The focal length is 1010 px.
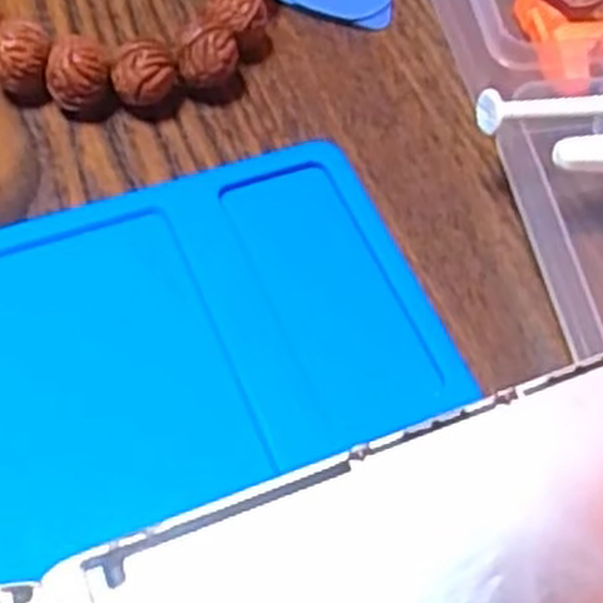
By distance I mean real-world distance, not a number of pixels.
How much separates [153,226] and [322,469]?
2.67 inches

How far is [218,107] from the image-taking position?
0.754ft

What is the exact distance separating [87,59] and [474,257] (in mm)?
94

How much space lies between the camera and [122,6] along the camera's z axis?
244 mm

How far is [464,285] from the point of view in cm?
21.1

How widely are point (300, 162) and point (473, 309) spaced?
49 millimetres

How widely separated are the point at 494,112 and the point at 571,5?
0.044m

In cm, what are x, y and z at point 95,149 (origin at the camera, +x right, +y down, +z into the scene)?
(-4.6, -3.4, 22.0)

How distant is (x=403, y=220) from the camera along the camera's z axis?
0.717ft

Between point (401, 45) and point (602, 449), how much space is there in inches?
4.46

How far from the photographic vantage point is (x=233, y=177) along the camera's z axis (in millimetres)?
216

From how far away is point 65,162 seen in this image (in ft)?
0.714

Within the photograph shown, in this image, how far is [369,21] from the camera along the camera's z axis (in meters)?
0.247

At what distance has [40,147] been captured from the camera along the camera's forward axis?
0.717ft

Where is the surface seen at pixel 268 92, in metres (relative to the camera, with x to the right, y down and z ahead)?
(-0.008, -0.049, 0.234)

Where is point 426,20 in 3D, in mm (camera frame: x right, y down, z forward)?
(31, -70, 251)

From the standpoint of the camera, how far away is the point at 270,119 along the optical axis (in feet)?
0.750
